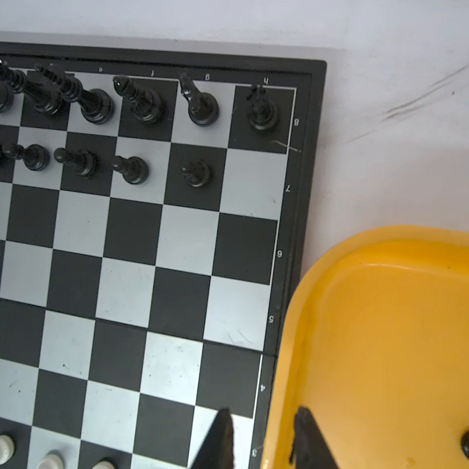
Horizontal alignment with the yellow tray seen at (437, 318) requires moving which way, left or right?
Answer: Confirmed: right.
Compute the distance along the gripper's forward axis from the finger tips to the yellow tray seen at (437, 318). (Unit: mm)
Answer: Close to 87 millimeters.
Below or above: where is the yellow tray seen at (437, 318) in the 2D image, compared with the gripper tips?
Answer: The yellow tray seen at (437, 318) appears above the gripper tips in the 2D image.
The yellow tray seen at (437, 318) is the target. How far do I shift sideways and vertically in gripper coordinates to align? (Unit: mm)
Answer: It's 104 millimeters to the right and 35 millimeters down.
